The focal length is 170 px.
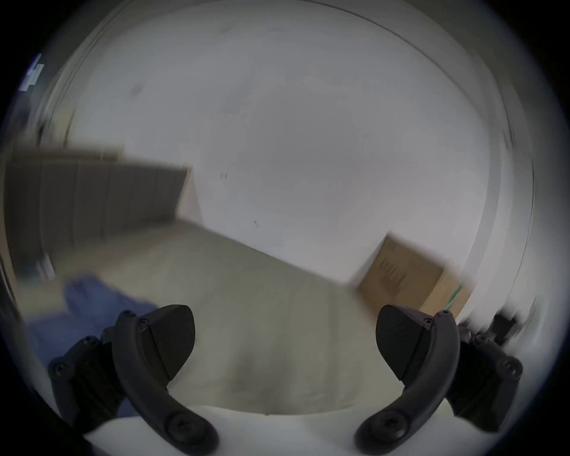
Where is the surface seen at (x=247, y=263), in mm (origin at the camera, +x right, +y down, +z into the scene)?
(-200, 184, 865)

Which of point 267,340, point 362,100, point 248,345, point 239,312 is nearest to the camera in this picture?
point 248,345

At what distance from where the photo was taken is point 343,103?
91.3cm

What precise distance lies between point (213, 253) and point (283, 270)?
17.11 inches

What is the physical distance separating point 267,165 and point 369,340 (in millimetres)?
1168

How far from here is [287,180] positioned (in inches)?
41.26

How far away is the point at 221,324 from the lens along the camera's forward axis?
0.423 meters

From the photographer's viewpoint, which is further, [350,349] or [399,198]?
[399,198]

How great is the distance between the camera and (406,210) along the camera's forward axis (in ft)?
3.578

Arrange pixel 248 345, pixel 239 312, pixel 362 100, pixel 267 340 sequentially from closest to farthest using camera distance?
pixel 248 345 < pixel 267 340 < pixel 239 312 < pixel 362 100

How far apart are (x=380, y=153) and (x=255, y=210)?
96.5cm

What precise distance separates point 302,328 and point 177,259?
56.8cm

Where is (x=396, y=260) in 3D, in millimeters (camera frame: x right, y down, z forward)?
(712, 201, 924)

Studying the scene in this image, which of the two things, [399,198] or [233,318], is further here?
[399,198]

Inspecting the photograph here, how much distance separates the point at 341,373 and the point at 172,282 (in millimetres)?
655

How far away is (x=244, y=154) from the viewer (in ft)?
3.302

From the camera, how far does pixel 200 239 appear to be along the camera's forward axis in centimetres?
85.6

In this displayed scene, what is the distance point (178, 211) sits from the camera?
3.520 ft

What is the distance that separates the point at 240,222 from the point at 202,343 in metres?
0.852

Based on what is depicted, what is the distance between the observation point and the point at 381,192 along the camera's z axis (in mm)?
1062

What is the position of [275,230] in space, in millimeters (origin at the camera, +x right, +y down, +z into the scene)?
(-68, 13, 1123)

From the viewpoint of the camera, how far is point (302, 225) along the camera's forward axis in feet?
3.660

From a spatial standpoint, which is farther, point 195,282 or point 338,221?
point 338,221
